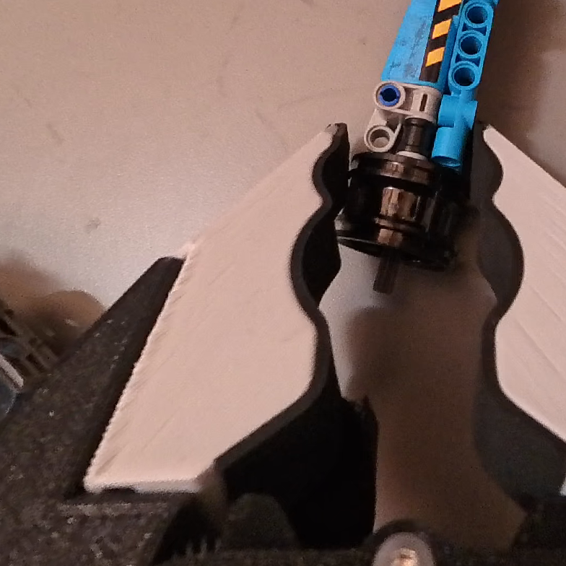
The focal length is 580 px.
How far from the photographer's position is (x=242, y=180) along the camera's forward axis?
166 mm

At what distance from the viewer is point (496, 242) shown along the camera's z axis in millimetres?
101

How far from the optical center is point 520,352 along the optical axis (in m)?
0.074

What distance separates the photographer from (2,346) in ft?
0.489

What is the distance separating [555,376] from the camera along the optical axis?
7.1 cm
